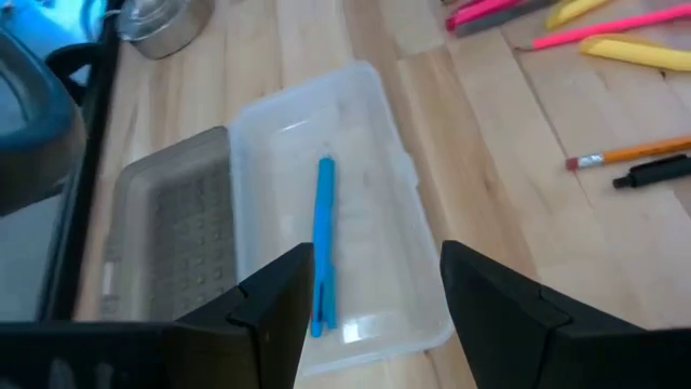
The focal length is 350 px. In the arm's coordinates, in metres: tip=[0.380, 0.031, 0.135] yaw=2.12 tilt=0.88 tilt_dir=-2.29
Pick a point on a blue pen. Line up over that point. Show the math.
Blue pen: at (325, 277)
Going straight down, the gripper lands at: (438, 320)
Offset right in the image ≈ -0.072 m
Offset up in the image ≈ 0.031 m
Image right, in the arm's axes = (cos(yaw), sin(yaw)) = (cos(2.12), sin(2.12)) = (-0.522, 0.853)
Image up, in the arm's axes = (-sin(yaw), cos(yaw)) = (-0.853, -0.522)
Move = offset right · image right + offset up · image up = -0.072 · (-0.522, 0.853) + 0.031 · (-0.853, -0.522) = (0.011, -0.078) m
Target = tip + move = (0.380, 0.031) + (0.011, -0.078) = (0.391, -0.047) m
Length of the move = √(0.011² + (-0.078)²) = 0.079 m
Lined up already (within 0.02 m)? 0.079 ≥ 0.02, so no
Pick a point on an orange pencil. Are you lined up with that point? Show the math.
Orange pencil: at (673, 145)
Going straight down, the gripper lands at: (438, 320)
Offset right in the image ≈ 0.156 m
Offset up in the image ≈ 0.093 m
Image right, in the arm's axes = (cos(yaw), sin(yaw)) = (cos(2.12), sin(2.12)) = (-0.522, 0.853)
Image up, in the arm's axes = (-sin(yaw), cos(yaw)) = (-0.853, -0.522)
Move = offset right · image right + offset up · image up = 0.156 · (-0.522, 0.853) + 0.093 · (-0.853, -0.522) = (-0.161, 0.085) m
Target = tip + move = (0.380, 0.031) + (-0.161, 0.085) = (0.219, 0.116) m
Length of the move = √((-0.161)² + 0.085²) = 0.182 m
Lined up (within 0.02 m)? 0.182 ≥ 0.02, so no
